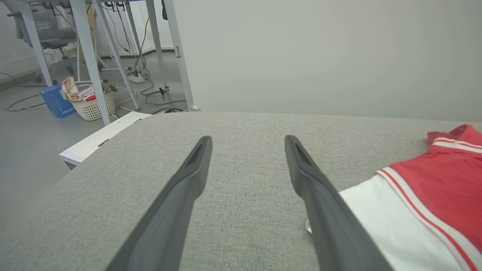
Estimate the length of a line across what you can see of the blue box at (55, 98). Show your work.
Actual span: about 20.4 cm
Opposite edges: (49, 87), (66, 116)
Span in pixels = sqrt((66 - 49)^2 + (116 - 87)^2) = 34 px
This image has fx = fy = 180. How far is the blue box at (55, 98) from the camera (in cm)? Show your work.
Distance = focal length * actual span / span in pixels = 180 * 20.4 / 34 = 108.0 cm
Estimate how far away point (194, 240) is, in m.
0.172
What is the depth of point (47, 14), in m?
1.691
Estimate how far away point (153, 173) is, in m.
0.251
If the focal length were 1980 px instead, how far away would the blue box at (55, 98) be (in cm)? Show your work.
Distance = focal length * actual span / span in pixels = 1980 * 20.4 / 34 = 1188.0 cm
